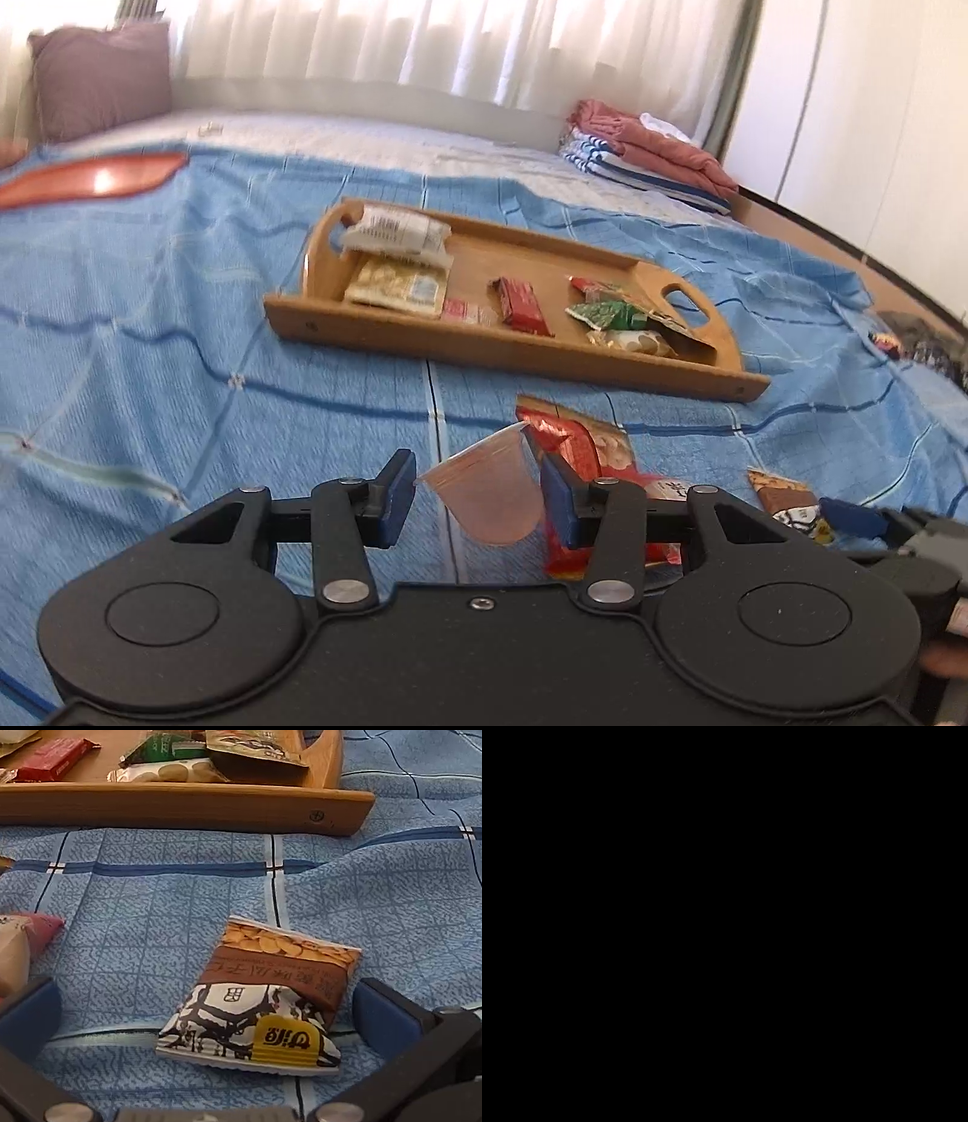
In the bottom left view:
the depth at the peanut packet seen at (262, 1003)? Reply in plain English. Answer: As far as I can tell, the peanut packet seen at (262, 1003) is 13.8cm from the camera.
The point at (26, 970): less than 6cm from camera? Answer: No
Which of these is closer to the viewer: the point at (173, 947) or the point at (18, 811)? Reply in plain English. Answer: From the camera's viewpoint, the closer of the point at (173, 947) and the point at (18, 811) is the point at (173, 947).
Measure how much further back the point at (297, 822) is relative to the point at (77, 951). Reply in plain English. Answer: Relative to the point at (77, 951), the point at (297, 822) is further back by 7.0cm.
What's the distance from my viewpoint to the wooden tray seen at (113, 800)? Reply in plain English. Answer: The camera is separated from the wooden tray seen at (113, 800) by 24.3cm.
